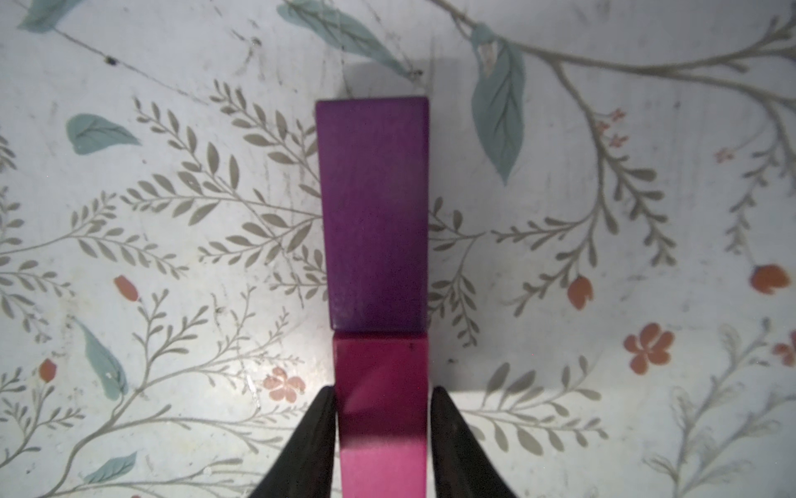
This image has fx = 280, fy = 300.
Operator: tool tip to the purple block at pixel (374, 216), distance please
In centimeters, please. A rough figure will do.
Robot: 6 cm.
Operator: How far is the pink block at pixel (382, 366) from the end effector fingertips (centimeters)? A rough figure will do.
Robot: 2 cm.
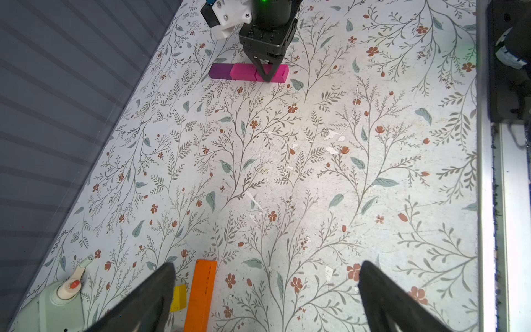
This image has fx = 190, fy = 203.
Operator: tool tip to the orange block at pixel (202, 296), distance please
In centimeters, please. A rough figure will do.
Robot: 22 cm.
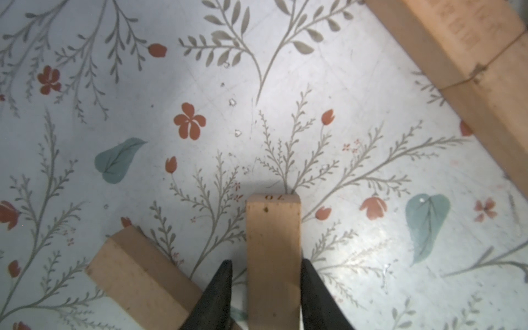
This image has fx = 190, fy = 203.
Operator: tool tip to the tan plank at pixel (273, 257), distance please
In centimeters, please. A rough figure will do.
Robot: 2 cm.
